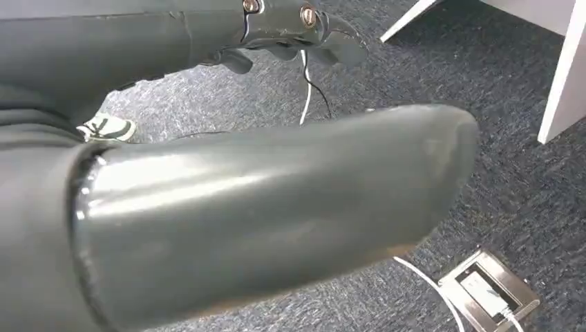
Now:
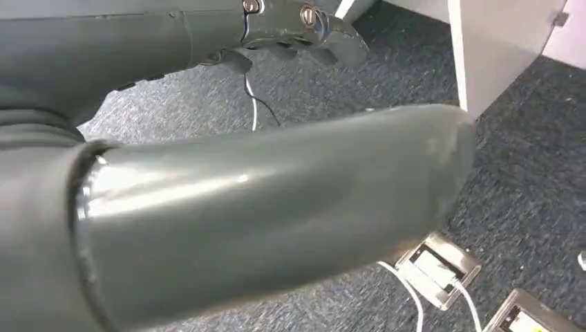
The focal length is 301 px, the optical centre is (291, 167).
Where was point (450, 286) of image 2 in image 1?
[499, 316]
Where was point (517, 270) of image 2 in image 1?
[583, 314]
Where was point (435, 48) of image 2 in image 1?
[514, 51]
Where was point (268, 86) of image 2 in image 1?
[321, 73]
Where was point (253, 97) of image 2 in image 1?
[309, 82]
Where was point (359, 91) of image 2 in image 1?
[420, 89]
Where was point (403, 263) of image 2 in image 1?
[448, 280]
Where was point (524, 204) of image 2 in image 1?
out of view
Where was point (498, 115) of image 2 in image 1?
[584, 135]
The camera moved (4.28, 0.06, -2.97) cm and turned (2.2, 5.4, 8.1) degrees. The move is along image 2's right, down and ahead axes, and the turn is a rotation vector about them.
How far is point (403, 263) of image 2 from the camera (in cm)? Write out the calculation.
Match in image 1: (448, 280)
Lens distortion: small
Without the rotation = (448, 280) rotated by (-2.2, -5.4, -8.1) degrees = (430, 267)
Disparity in x = 430 − 403 = 27 px
Pixels from centre = 430 − 291 = 139 px
Depth = (focal length × move right − pixels from centre × move ahead) ÷ disparity = (301 × 4.28 − 139 × (-2.97)) ÷ 27 = (1288.28 − (-412.83)) ÷ 27 = 1701.11 ÷ 27 = 63.0 cm
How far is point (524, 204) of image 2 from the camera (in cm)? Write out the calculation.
Match in image 1: out of view, so can't triangulate
Depth ≈ 60.6 cm
